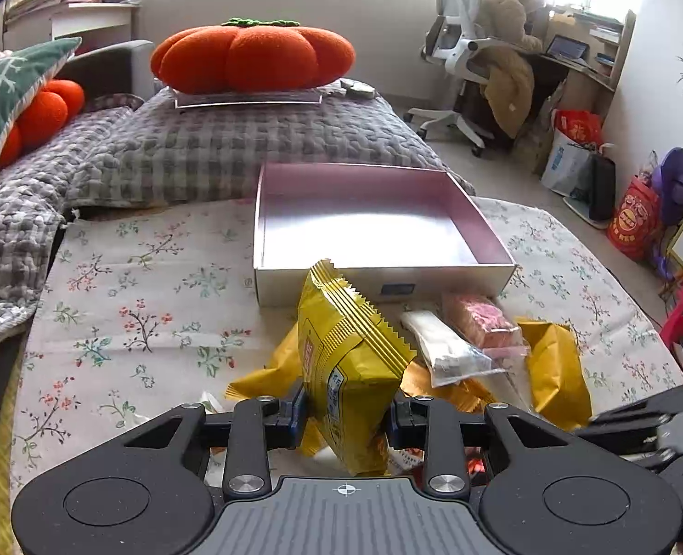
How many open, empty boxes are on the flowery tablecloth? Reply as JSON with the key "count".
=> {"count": 1}
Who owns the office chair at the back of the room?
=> The photo can't show who owns the chair.
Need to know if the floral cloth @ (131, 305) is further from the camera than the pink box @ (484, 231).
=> No.
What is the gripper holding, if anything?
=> a yellow packet
